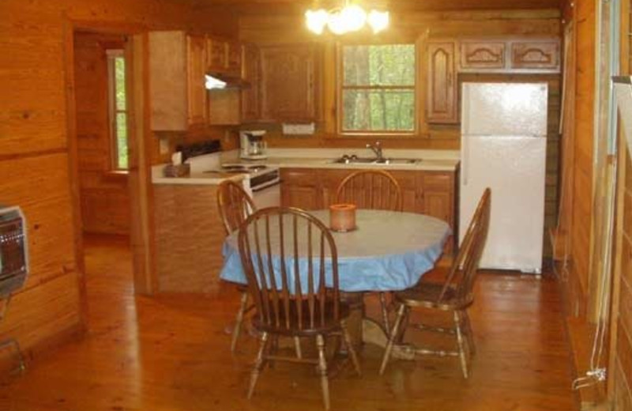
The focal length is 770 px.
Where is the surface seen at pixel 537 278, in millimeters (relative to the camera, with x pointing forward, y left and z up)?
(5828, -1680, -554)

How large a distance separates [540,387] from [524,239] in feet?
8.05

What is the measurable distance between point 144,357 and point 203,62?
2.33m

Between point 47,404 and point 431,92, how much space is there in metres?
4.02

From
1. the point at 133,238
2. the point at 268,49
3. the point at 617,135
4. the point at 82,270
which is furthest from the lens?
the point at 268,49

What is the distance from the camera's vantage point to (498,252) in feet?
19.7

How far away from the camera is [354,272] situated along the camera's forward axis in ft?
11.0

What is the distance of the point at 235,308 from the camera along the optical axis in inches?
199

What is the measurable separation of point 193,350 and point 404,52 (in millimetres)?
3471

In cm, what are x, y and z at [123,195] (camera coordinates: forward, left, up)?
(771, 193, 10)

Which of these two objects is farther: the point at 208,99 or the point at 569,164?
the point at 208,99

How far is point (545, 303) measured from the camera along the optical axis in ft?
16.8

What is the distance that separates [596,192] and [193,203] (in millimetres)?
2837

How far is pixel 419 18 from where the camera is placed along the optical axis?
21.3ft

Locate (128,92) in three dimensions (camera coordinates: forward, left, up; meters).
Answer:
(5.27, 1.29, 0.78)

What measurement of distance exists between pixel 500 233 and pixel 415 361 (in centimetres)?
230

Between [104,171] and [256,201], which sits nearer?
[256,201]

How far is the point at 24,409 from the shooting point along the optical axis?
3.49 meters

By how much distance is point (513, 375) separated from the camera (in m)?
3.81

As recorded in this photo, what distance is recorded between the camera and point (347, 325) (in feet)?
13.0

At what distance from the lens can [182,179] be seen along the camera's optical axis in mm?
5336

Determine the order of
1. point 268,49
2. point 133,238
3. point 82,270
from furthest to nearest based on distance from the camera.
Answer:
point 268,49, point 133,238, point 82,270
